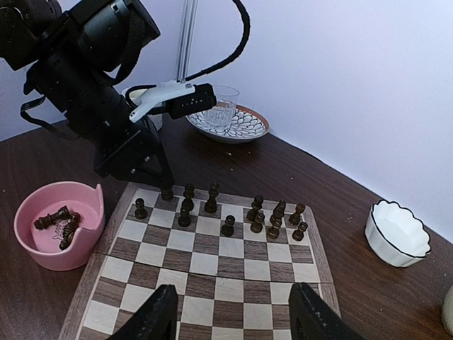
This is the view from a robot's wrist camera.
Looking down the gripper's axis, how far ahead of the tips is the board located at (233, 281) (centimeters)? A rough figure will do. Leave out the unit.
11
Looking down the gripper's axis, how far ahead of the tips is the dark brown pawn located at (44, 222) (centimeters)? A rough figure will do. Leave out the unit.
13
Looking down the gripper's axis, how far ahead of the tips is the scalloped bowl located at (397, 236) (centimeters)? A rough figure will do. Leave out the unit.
22
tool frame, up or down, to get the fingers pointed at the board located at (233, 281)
down
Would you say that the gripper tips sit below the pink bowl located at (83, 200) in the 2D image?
yes
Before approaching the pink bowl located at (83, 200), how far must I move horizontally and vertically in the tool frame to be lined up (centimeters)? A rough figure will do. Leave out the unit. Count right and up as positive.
[-21, -8]
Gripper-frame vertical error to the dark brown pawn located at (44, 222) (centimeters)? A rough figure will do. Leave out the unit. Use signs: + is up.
-8
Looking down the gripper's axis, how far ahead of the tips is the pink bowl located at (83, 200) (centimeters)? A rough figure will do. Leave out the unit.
19
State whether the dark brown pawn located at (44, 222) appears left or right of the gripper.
left
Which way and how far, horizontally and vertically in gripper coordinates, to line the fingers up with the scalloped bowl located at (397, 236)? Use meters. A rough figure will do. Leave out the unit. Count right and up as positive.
[0.32, -0.18]
